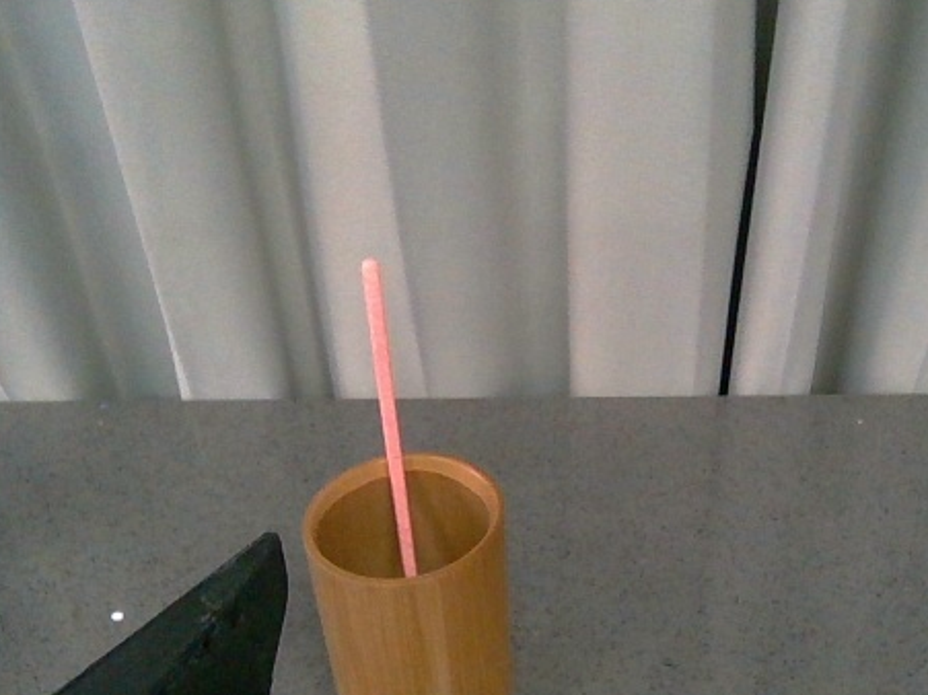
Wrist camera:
Before approaching the cup near (416, 642), the arm must first move 2 in left and 7 in down.
The gripper's remaining advance to be level with the cup near (416, 642) is 6 in.
